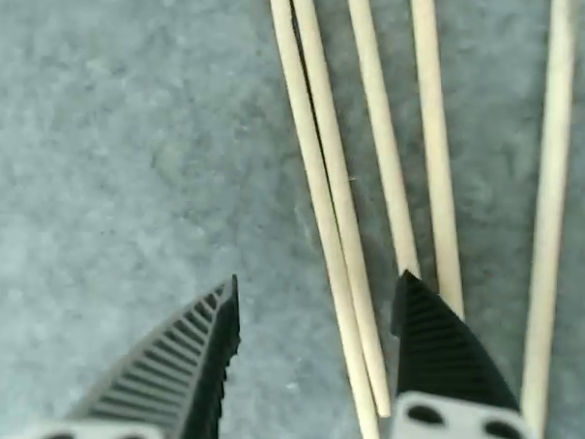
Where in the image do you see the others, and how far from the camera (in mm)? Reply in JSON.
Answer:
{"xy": [431, 129], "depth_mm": 127}

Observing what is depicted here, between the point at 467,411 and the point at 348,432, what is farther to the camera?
the point at 348,432

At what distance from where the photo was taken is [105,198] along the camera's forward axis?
150mm

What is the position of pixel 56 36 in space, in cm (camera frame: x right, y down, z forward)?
(-7.7, -6.0, 14.0)

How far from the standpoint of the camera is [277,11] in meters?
0.13

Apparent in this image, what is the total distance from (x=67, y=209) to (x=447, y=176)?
127 mm

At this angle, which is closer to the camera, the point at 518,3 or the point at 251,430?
the point at 518,3

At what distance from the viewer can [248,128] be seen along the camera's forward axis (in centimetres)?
13.8

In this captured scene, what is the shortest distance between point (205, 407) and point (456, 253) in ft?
0.28

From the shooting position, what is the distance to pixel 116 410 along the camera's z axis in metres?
0.08

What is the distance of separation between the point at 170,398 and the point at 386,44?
107 millimetres

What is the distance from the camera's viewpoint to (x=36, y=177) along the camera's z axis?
15.2 cm

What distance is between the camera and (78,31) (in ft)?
0.45

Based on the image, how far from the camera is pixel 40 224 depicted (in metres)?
0.15

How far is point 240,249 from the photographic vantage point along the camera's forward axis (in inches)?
5.77

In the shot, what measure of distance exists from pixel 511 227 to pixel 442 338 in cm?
5.3

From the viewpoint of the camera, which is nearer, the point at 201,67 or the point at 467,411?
the point at 467,411

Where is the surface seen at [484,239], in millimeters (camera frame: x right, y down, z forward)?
(58, 6, 135)
